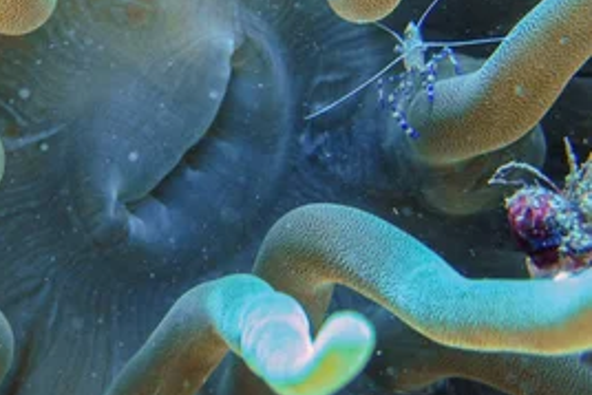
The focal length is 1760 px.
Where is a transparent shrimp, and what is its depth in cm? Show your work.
Location: (411, 71)
Edges: (305, 118), (500, 38)
Size in pixels = √((500 - 305)² + (118 - 38)²) = 211 px
Physical size ≈ 4.0 cm
Distance = focal length · physical size / size in pixels = 1760 · 4.0 / 211 = 33.4 cm
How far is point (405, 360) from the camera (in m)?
0.33
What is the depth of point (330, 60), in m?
0.35
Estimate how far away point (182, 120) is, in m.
0.34
